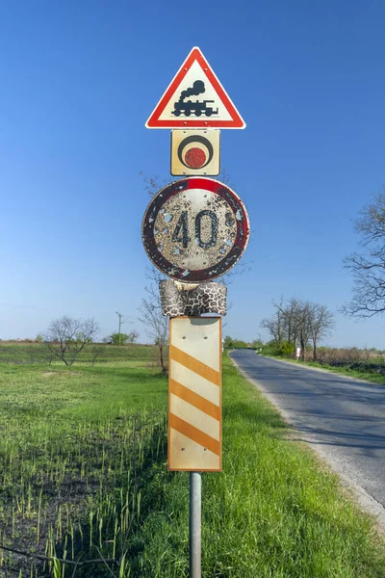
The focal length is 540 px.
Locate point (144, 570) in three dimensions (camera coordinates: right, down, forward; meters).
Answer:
(-0.29, 1.69, 3.22)

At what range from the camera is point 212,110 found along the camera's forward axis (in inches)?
133

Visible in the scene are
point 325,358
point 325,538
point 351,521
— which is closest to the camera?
point 325,538

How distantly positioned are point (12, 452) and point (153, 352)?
74.2 feet

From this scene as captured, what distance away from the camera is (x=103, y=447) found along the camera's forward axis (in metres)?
8.66

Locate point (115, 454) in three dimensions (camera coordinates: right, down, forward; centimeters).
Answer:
(-116, 250, 811)

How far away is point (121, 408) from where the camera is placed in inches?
533

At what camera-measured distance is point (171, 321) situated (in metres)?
3.04

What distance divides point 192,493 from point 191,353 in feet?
2.51

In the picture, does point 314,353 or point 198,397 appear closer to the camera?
point 198,397

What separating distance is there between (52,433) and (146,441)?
86.9 inches

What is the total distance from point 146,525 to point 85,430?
656 centimetres

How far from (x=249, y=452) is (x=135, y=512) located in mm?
1929

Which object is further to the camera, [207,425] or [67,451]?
[67,451]

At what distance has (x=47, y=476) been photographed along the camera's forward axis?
6.80 metres

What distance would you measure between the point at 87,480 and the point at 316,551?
3802mm

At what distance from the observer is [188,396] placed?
3.04 meters

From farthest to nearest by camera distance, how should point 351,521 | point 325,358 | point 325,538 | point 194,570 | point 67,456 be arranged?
point 325,358, point 67,456, point 351,521, point 325,538, point 194,570

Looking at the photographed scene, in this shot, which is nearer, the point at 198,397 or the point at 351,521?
the point at 198,397

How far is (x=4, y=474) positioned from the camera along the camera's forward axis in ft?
22.4

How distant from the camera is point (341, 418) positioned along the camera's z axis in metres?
12.1

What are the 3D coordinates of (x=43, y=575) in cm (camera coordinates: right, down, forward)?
(-109, 211, 395)

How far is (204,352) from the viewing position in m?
3.04
